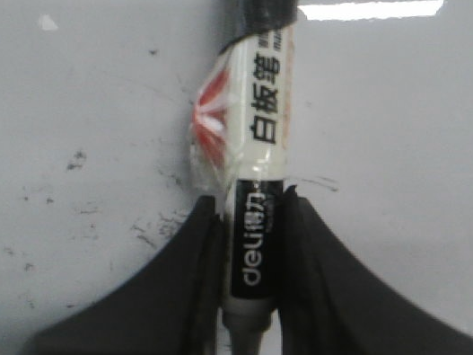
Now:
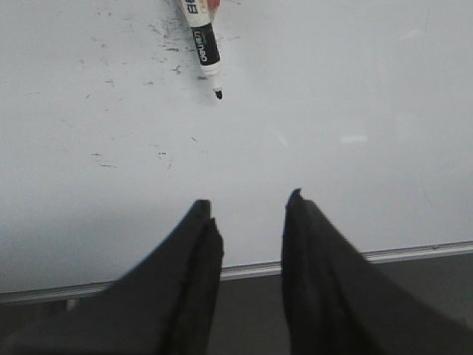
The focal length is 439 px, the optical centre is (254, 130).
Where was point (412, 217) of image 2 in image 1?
out of view
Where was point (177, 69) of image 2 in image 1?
hidden
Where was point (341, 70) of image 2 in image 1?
out of view
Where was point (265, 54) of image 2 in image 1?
hidden
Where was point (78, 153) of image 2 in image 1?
out of view
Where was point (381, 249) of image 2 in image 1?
out of view
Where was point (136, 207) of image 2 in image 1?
out of view
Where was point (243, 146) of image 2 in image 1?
out of view
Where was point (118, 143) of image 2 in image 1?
out of view
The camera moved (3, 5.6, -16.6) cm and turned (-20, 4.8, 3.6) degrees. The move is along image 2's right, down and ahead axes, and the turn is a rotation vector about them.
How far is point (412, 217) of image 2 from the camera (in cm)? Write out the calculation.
Match in image 1: out of view, so can't triangulate
Estimated depth ~ 43.6 cm
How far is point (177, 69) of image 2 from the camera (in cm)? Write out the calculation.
Match in image 1: hidden, so can't triangulate
Estimated depth ~ 32.9 cm
